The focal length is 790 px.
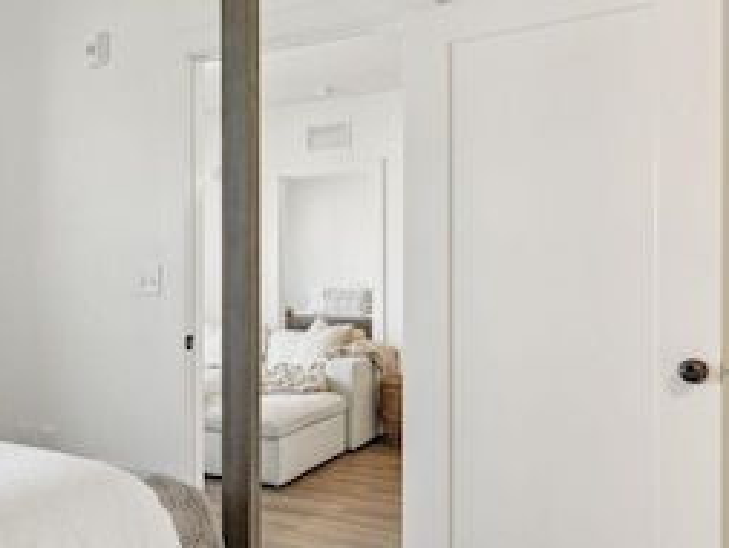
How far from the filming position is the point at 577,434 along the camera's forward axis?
2.41 m

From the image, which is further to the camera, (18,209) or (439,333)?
(18,209)

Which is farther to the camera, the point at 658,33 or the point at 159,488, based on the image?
the point at 658,33

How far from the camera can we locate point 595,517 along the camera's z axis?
238 cm

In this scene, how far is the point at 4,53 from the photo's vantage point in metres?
3.27

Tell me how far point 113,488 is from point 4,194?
2.54 metres

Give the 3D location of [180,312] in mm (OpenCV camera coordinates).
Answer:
(-723, 151, 2977)

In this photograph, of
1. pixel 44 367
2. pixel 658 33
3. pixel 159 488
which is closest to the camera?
pixel 159 488

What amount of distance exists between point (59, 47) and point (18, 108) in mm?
327

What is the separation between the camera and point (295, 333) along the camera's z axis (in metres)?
6.01

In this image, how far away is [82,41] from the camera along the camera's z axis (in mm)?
3118

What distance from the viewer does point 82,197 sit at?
10.2 ft

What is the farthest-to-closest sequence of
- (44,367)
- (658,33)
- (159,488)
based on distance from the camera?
(44,367) > (658,33) > (159,488)

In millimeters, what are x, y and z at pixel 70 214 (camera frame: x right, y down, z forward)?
(-1236, -249, 3139)

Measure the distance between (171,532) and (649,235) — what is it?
1.62 meters

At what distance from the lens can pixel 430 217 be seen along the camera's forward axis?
8.46ft

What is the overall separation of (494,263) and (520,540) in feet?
2.66

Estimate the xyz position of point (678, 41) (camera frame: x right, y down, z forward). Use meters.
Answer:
(0.76, -0.59, 2.30)

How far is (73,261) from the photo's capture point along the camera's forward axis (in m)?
3.14

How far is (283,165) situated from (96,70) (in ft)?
11.1

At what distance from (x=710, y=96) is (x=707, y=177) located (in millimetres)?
202

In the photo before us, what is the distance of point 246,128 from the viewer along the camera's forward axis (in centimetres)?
146

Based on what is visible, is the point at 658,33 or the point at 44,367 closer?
the point at 658,33
